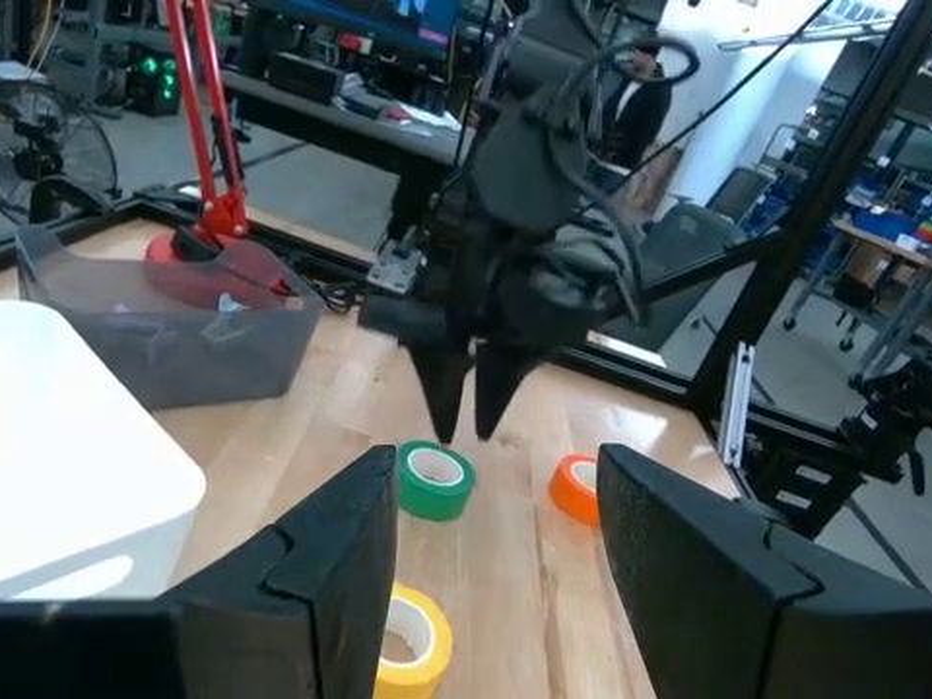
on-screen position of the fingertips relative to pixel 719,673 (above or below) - above
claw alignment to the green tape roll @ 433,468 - left by 1 inch; down by 7 inches
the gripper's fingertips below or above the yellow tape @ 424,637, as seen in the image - above
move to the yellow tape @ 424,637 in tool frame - left by 1 inch; down by 8 inches; forward by 6 inches
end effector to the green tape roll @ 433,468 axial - 12 inches
